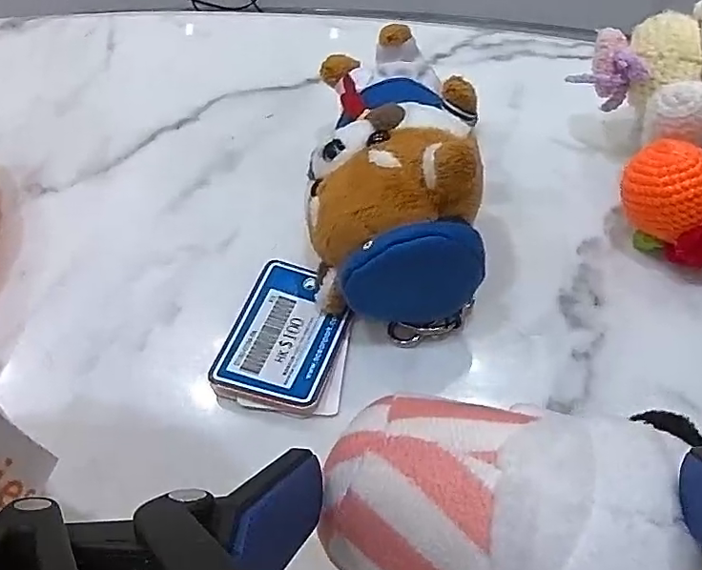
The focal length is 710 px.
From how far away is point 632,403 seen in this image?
0.230 m

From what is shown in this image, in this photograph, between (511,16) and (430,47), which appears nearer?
(430,47)

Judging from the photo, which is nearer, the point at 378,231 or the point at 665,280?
the point at 378,231

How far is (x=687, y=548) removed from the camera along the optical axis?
118mm

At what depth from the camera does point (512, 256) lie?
279 mm

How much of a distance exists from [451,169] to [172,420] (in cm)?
12.5

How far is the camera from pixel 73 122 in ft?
1.165

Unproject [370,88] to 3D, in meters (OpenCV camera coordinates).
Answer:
(0.006, -0.079, 0.281)

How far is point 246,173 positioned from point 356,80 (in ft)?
0.214

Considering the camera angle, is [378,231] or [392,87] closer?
[378,231]

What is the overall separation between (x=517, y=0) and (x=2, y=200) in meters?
1.081

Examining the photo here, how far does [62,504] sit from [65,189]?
16.0cm

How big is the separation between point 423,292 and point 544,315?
5.7cm

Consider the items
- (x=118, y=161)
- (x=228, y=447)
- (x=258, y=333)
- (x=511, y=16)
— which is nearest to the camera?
(x=228, y=447)

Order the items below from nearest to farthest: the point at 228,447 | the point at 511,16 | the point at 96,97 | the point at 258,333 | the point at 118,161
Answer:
the point at 228,447 < the point at 258,333 < the point at 118,161 < the point at 96,97 < the point at 511,16

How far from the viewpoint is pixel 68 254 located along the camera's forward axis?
0.290m

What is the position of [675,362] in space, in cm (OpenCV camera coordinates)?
(11.7, 2.9, 23.9)

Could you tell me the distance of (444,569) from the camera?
0.418 feet

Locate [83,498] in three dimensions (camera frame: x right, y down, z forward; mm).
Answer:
(-90, 68, 215)

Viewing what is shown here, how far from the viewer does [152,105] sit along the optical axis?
360 millimetres

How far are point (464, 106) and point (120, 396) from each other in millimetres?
165

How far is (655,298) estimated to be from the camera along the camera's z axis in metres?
0.261

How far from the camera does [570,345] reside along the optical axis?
0.248 metres
